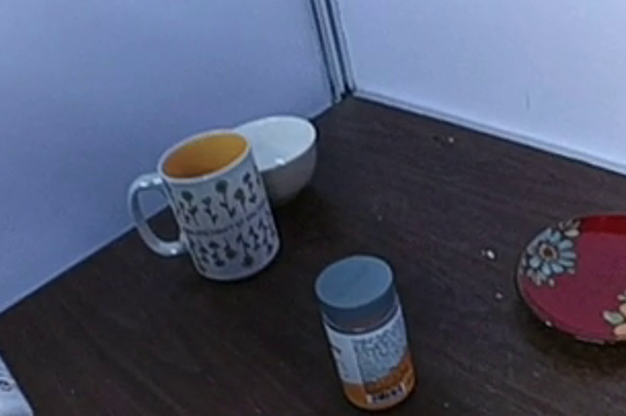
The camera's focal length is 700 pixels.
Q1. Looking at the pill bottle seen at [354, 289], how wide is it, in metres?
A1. Just about 0.049 metres.

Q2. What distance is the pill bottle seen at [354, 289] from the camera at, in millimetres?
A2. Roughly 444 millimetres from the viewpoint.

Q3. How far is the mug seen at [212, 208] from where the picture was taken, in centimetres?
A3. 60.3 centimetres from the camera.

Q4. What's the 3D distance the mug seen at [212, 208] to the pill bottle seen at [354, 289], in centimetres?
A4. I get 20.4 centimetres.

